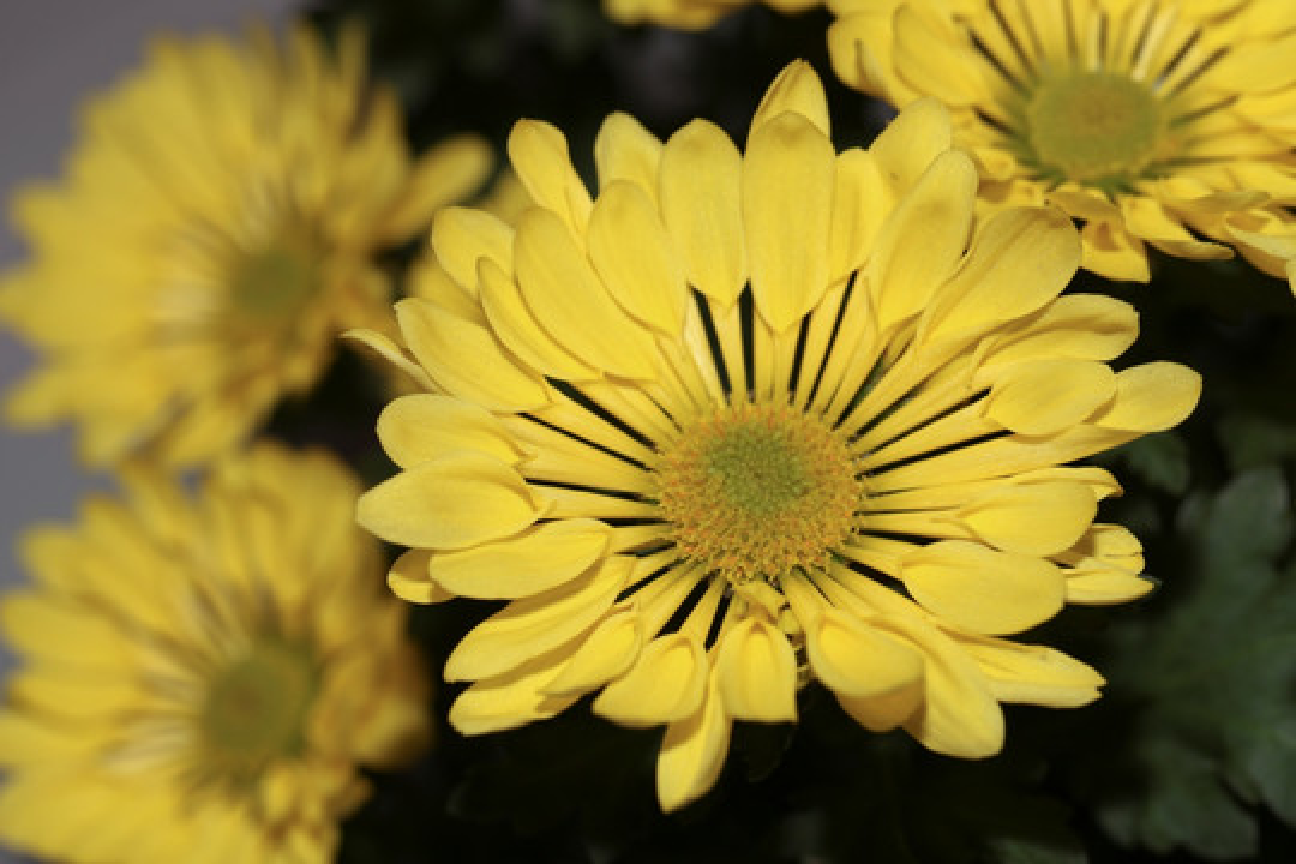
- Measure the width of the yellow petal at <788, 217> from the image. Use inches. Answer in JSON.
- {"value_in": 0.3}
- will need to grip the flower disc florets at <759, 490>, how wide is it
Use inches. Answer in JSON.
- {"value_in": 0.6}
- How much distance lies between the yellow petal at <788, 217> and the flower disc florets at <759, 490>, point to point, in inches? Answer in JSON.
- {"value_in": 1.0}
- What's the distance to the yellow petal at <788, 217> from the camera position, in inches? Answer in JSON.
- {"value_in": 6.7}
